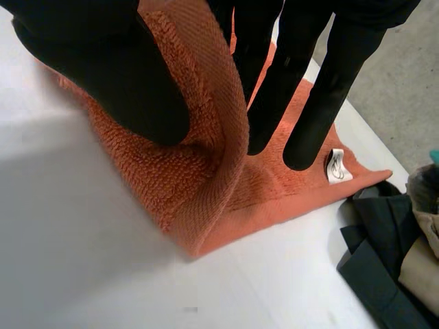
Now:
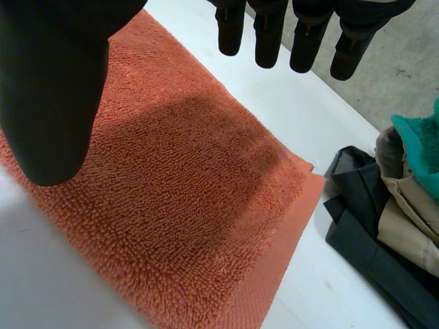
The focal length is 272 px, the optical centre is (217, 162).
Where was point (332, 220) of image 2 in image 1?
[347, 249]
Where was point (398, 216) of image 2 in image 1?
[428, 259]
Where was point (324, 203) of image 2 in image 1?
[341, 229]
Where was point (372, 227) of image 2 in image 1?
[393, 266]
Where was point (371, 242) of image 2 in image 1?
[390, 283]
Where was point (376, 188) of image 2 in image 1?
[406, 221]
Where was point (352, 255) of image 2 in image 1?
[365, 292]
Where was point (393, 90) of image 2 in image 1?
[432, 133]
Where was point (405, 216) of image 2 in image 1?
[437, 261]
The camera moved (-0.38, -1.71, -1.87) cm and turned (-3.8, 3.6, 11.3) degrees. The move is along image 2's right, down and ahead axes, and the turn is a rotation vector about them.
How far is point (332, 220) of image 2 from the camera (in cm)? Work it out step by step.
Match in image 1: (347, 249)
Lens distortion: small
With the camera's turn undone = (347, 249) rotated by (3.8, -3.6, -11.3) degrees = (337, 203)
Parallax in y = 203 - 220 = -17 px
Pixels from centre = 203 - 162 = 41 px
Depth = (focal length × move down - pixels from centre × move ahead) / parallax = (272 × (-1.71) - 41 × (-1.87)) / (-17) = (-465.12 - (-76.67)) / (-17) = -388.45 / (-17) = 22.8 cm
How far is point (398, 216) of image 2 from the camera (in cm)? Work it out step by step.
Match in image 1: (428, 259)
Lens distortion: small
With the camera's turn undone = (428, 259) rotated by (3.8, -3.6, -11.3) degrees = (411, 197)
Parallax in y = 197 - 216 = -19 px
Pixels from centre = 197 - 162 = 35 px
Depth = (focal length × move down - pixels from centre × move ahead) / parallax = (272 × (-1.71) - 35 × (-1.87)) / (-19) = (-465.12 - (-65.45)) / (-19) = -399.67 / (-19) = 21.0 cm
